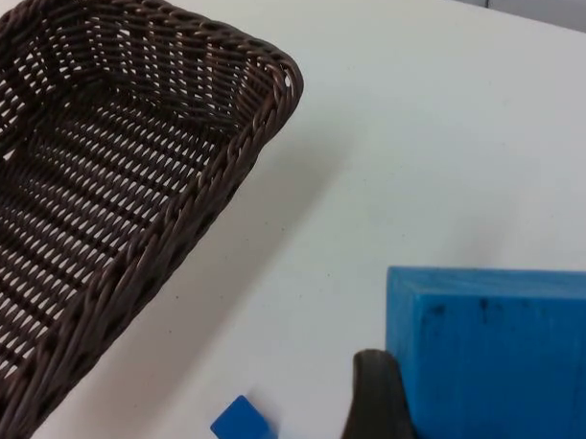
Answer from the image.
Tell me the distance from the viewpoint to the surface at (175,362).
about 424 mm

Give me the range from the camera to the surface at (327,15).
about 614 mm

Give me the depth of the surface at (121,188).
about 455 mm

